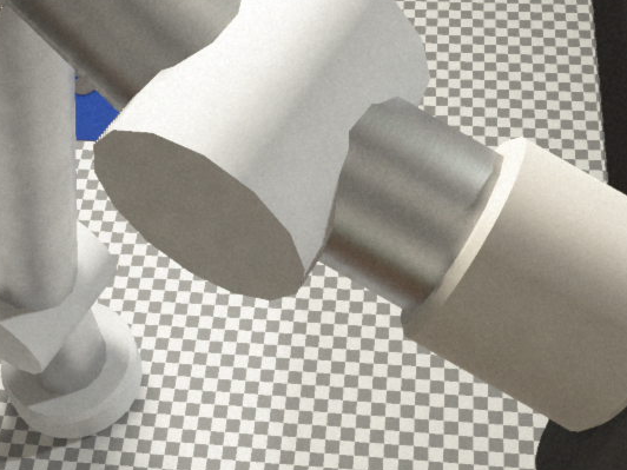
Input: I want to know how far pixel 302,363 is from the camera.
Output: Approximately 31.4 inches.
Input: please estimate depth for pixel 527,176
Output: Its depth is about 12.5 inches.
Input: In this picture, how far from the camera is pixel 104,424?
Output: Roughly 30.1 inches.
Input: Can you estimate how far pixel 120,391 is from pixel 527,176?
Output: About 19.6 inches, straight-line.
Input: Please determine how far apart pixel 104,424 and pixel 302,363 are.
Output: Straight line: 6.0 inches.
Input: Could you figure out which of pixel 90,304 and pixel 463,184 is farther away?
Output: That would be pixel 90,304.
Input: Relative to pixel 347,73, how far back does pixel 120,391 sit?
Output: Approximately 17.3 inches.
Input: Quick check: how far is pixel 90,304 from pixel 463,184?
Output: Somewhere around 16.4 inches.
